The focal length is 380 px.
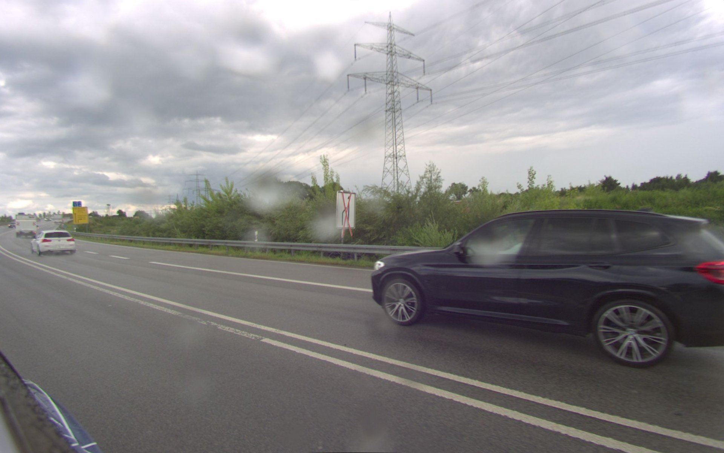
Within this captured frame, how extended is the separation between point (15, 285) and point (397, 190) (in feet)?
44.0

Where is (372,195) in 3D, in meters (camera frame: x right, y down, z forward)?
(0.88, -1.55, 20.46)

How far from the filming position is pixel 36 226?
48.3 m

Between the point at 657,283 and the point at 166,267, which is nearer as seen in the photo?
the point at 657,283

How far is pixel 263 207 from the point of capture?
27.3 m

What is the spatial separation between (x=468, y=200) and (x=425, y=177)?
103 inches

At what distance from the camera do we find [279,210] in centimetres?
3083

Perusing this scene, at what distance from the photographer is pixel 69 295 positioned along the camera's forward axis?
8607mm

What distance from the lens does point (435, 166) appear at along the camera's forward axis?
56.4ft

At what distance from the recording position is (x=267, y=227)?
1051 inches

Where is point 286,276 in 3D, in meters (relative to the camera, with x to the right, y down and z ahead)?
(-2.24, 1.59, 12.11)

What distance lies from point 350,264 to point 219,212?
62.7ft

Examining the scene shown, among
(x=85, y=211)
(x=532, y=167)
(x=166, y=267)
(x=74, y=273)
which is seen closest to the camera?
(x=74, y=273)

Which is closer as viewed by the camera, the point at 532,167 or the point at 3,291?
the point at 3,291

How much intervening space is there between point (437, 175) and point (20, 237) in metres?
55.1

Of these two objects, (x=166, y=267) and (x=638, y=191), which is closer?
(x=166, y=267)

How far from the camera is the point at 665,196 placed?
109 ft

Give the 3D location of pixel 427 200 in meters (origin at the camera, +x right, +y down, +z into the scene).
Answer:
(3.90, -1.31, 20.51)

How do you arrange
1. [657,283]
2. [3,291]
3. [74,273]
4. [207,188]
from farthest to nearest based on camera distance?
[207,188], [74,273], [3,291], [657,283]

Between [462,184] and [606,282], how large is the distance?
52.4 feet

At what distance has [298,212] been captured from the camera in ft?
80.5

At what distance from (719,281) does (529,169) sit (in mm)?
15667

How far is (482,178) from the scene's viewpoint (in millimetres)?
21573
